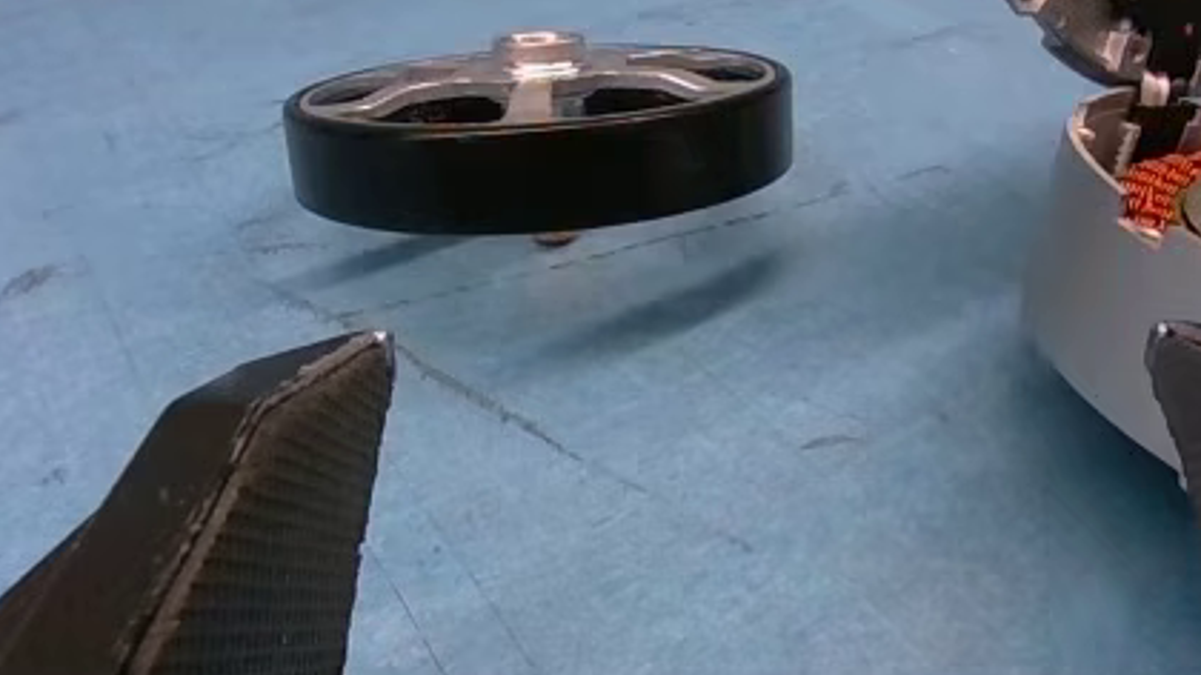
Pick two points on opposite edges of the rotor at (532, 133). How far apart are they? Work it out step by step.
True size ≈ 8.1 cm
Opposite edges: (287, 143), (790, 123)
Apparent size = √((790 − 287)² + (143 − 123)²) = 503 px
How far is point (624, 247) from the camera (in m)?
0.206
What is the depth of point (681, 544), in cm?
14.9
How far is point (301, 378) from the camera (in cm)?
8.8
